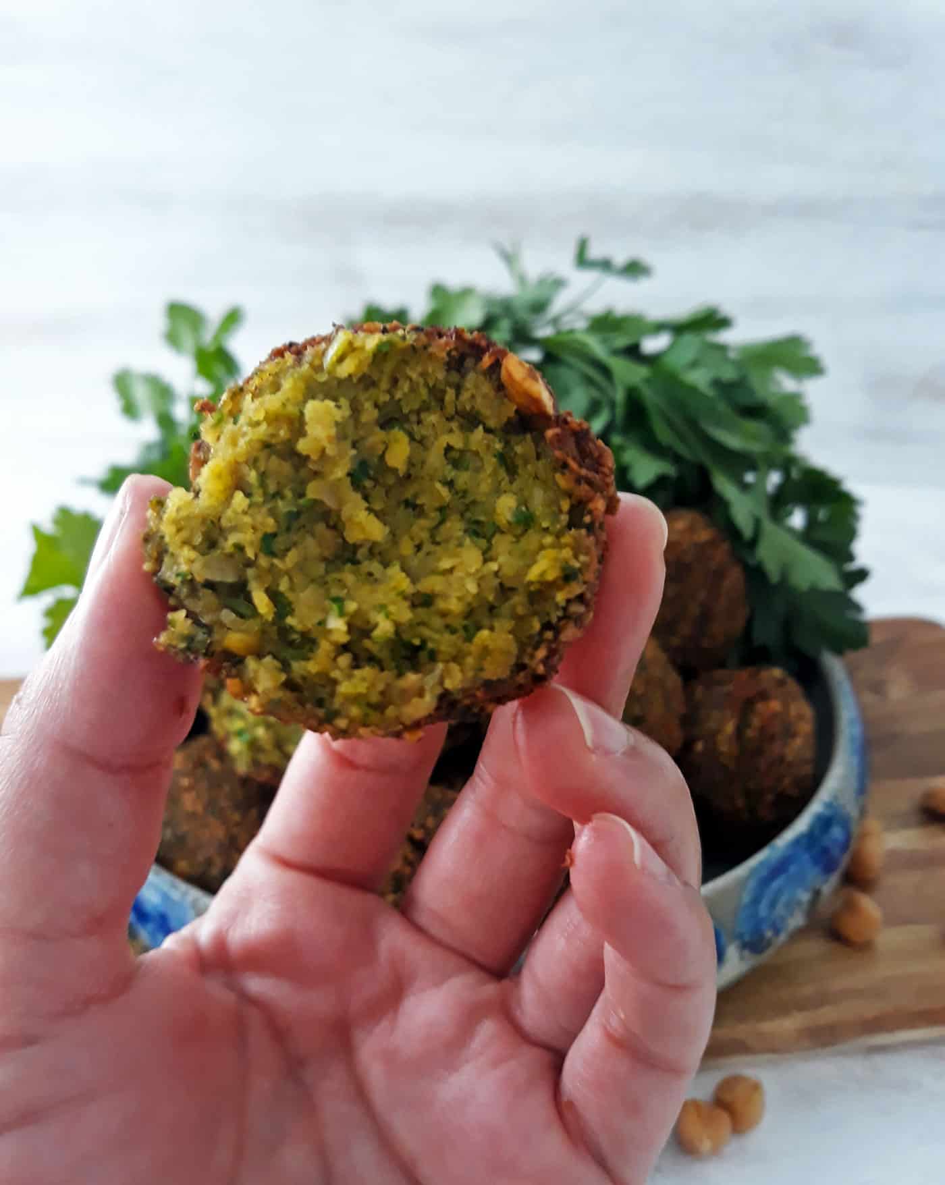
How broad is the bowl of falafel at 457,619? Report lengths in centimetres. Tell me briefly. -> The bowl of falafel at 457,619: about 13.3 cm.
Tell me how long the blue and white ceramic bowl at 730,893 is, end to end. Report lengths in centimetres. Tell me briefly. -> Roughly 18.1 cm at its longest.
Distance of the bowl of falafel at 457,619 from the lens? Report lengths in centimetres. Tell me briefly. -> 31.2 cm, roughly.
The bowl of falafel at 457,619 and the blue and white ceramic bowl at 730,893: distance? Report lengths in centimetres. Tell me briefly. -> approx 15.1 cm
Please report the distance between the lens and the blue and white ceramic bowl at 730,893. Report lengths in centimetres. Answer in a sentence. -> It's roughly 43.2 cm from the lens.
